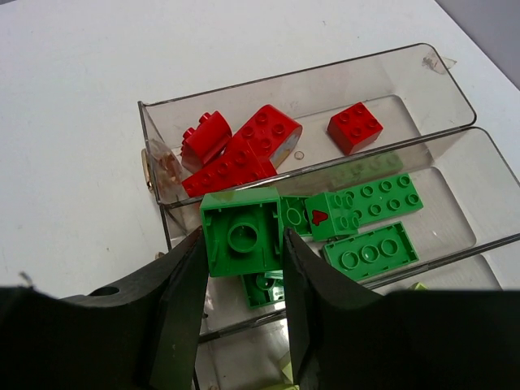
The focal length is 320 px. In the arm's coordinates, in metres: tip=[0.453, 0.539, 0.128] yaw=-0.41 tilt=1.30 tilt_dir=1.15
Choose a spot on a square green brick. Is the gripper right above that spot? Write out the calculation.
Square green brick: pixel (242, 227)
Going straight down, the gripper lands at: (246, 235)
Offset right in the picture: about -0.002 m
Offset up in the picture: about -0.003 m
Picture right, in the arm's axes = (cos(yaw), sin(yaw)) = (cos(-0.41), sin(-0.41)) = (0.917, -0.399)
Picture up, in the arm's axes = (-sin(yaw), cos(yaw)) = (0.399, 0.917)
Move = offset right * picture right + offset up * picture up = -0.002 * (0.917, -0.399) + (-0.003) * (0.399, 0.917) = (-0.003, -0.002) m
Goal = tip + move = (0.453, 0.539) + (-0.003, -0.002) = (0.450, 0.537) m
Length of the move = sqrt((-0.003)^2 + (-0.002)^2) = 0.004 m
Lined up (within 0.02 m)? 0.004 < 0.02, so yes
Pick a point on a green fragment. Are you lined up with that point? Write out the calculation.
Green fragment: pixel (333, 219)
Going straight down, the gripper lands at: (246, 235)
Offset right in the picture: about 0.058 m
Offset up in the picture: about 0.030 m
Picture right, in the arm's axes = (cos(yaw), sin(yaw)) = (cos(-0.41), sin(-0.41)) = (0.917, -0.399)
Picture up, in the arm's axes = (-sin(yaw), cos(yaw)) = (0.399, 0.917)
Move = offset right * picture right + offset up * picture up = 0.058 * (0.917, -0.399) + 0.030 * (0.399, 0.917) = (0.065, 0.004) m
Goal = tip + move = (0.453, 0.539) + (0.065, 0.004) = (0.518, 0.543) m
Length of the move = sqrt(0.065^2 + 0.004^2) = 0.065 m
Lined up (within 0.02 m)? 0.065 >= 0.02, so no
